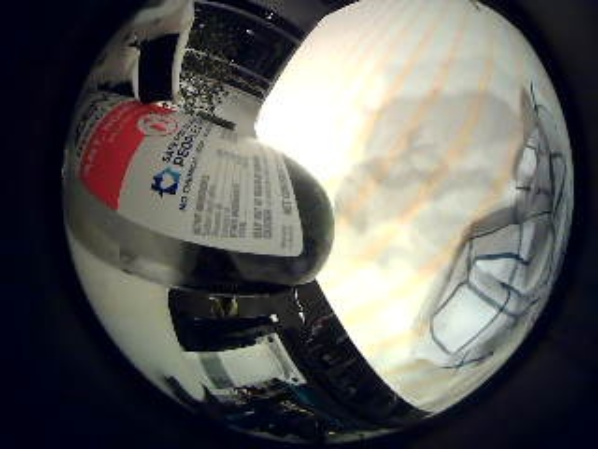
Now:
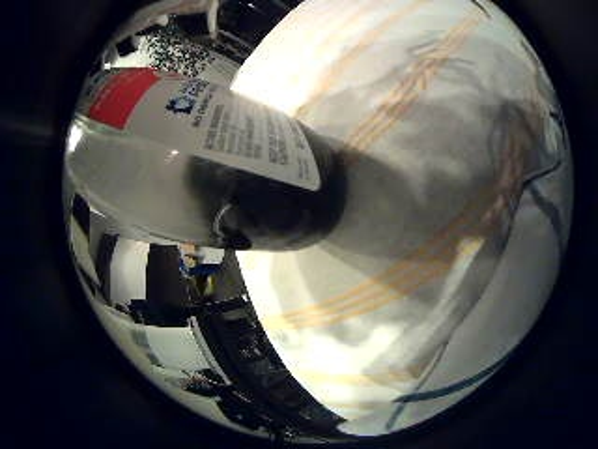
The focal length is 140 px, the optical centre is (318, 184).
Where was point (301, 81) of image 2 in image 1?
[358, 163]
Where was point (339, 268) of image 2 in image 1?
[398, 274]
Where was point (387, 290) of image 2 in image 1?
[419, 280]
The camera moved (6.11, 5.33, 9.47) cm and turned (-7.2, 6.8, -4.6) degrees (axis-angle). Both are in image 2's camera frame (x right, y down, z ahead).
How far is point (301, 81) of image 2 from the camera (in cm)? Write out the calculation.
Match in image 1: (358, 163)
Lens distortion: too large to triangulate
Estimated depth ≈ 13.1 cm
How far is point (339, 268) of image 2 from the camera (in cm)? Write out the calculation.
Match in image 1: (398, 274)
Lens distortion: too large to triangulate
Estimated depth ≈ 6.8 cm
